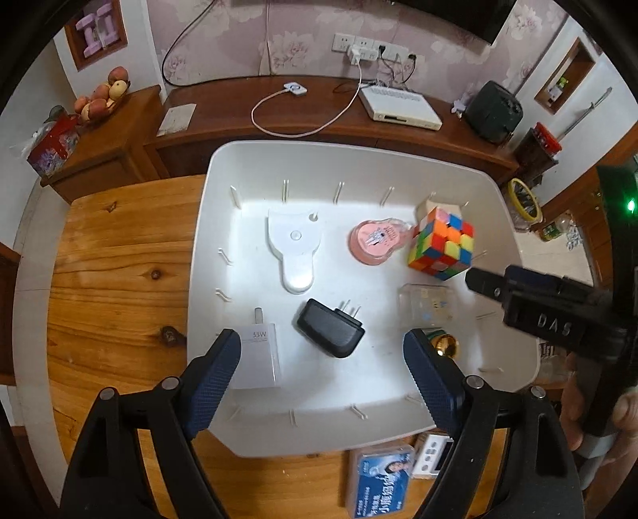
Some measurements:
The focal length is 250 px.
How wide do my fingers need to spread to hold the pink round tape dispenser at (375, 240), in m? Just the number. 0.046
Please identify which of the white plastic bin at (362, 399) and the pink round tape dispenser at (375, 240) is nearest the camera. white plastic bin
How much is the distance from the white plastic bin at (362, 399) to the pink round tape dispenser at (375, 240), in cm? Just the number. 16.0
